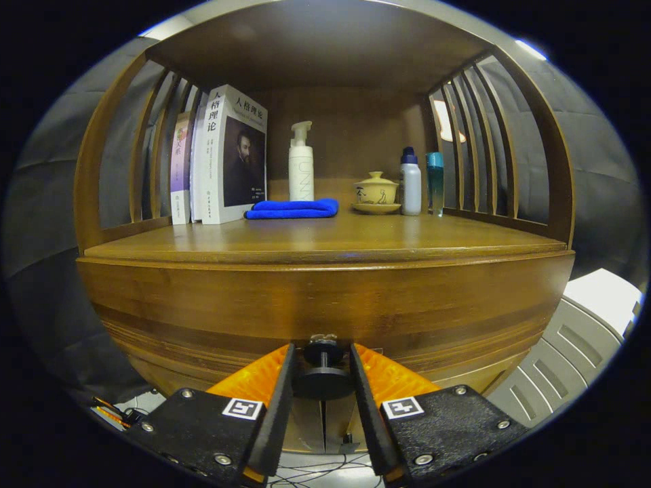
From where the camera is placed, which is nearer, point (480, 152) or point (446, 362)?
point (446, 362)

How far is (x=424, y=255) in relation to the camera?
128 millimetres

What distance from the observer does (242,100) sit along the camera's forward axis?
297mm

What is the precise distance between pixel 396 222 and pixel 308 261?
175 mm

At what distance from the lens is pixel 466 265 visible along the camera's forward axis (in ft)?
0.40

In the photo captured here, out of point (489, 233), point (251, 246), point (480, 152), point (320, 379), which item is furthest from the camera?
point (480, 152)

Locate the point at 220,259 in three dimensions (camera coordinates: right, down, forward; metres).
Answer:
(-0.067, 0.011, 0.130)

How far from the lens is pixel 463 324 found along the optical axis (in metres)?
0.13

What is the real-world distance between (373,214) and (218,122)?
1.008 feet

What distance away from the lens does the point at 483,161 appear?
28.9 cm

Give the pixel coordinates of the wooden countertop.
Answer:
(356, 240)

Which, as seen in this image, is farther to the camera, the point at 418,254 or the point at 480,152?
the point at 480,152

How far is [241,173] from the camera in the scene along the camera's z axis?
340 millimetres

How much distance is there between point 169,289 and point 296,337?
9.8 centimetres

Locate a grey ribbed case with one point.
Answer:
(573, 346)

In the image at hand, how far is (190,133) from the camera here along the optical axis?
0.945ft

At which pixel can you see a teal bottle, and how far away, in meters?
[435,179], 0.383 meters

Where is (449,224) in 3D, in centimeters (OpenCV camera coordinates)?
(16.5, -3.2, 26.4)

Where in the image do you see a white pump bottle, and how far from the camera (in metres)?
(301,163), 0.364 metres

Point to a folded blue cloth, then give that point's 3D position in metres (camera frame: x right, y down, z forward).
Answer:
(292, 209), at (-0.050, -0.062, 0.337)

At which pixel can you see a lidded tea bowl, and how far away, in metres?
(376, 191), 0.355 metres

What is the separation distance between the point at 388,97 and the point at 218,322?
0.61 m

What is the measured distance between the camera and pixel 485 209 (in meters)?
0.30
